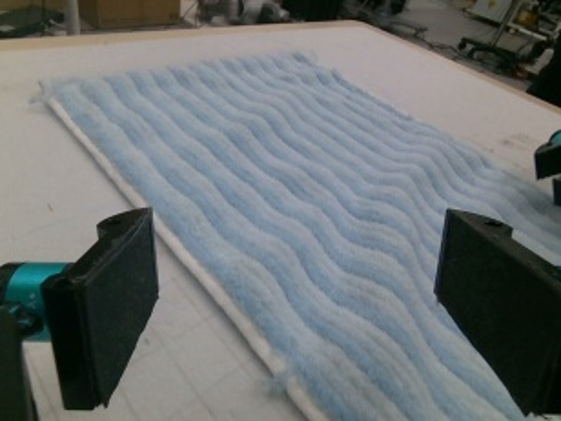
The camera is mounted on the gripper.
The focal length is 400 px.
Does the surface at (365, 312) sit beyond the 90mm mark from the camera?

yes

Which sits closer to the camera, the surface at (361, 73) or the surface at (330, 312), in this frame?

surface at (330, 312)

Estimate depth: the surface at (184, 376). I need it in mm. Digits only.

138

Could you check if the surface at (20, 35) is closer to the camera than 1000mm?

no

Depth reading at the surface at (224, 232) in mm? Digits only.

198

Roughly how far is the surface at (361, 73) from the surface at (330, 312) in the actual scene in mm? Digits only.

328

